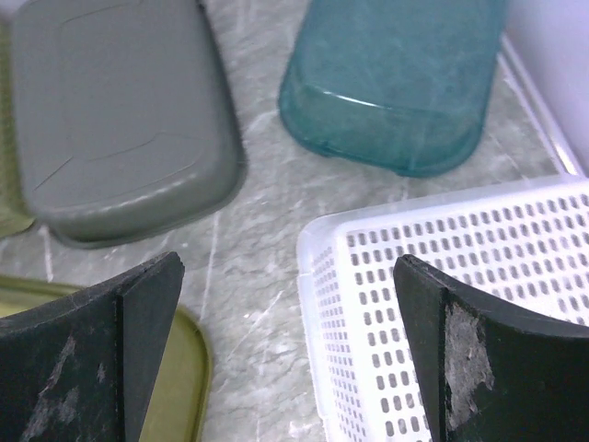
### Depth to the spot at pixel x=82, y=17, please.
43.6cm

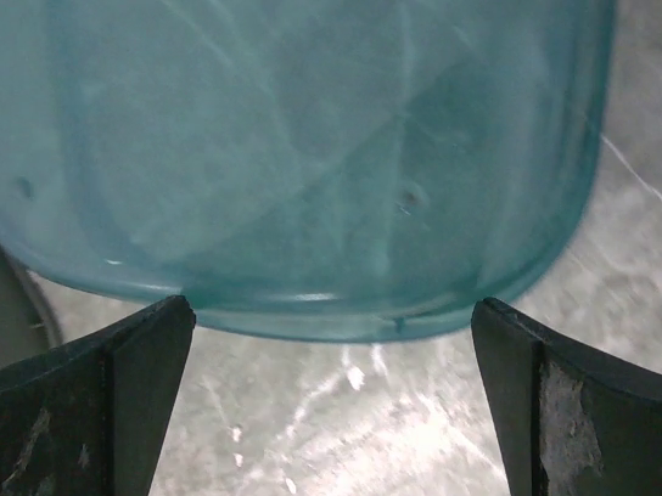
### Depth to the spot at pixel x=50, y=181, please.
26.3cm

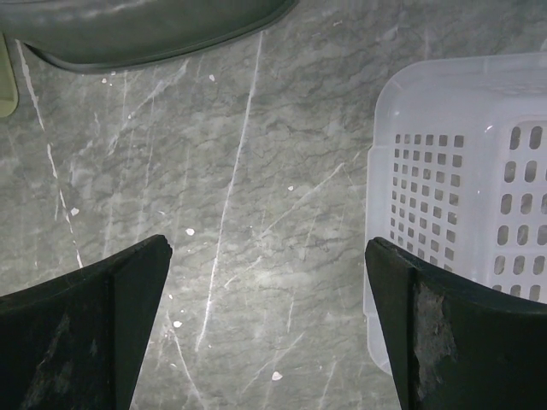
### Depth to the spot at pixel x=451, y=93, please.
24.6cm

